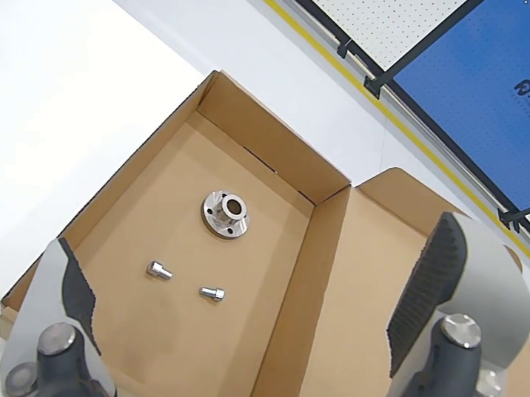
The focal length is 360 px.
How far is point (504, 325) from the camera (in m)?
0.08
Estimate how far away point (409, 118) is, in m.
1.75
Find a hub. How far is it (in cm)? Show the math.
Position in the image: (225, 213)
Edges: (225, 191), (225, 239)
Span in pixels = 239 − 191 = 48 px
Actual span ≈ 4.7 cm
Depth = focal length × actual span / span in pixels = 360 × 4.7 / 48 = 35.2 cm
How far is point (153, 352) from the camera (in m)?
0.28
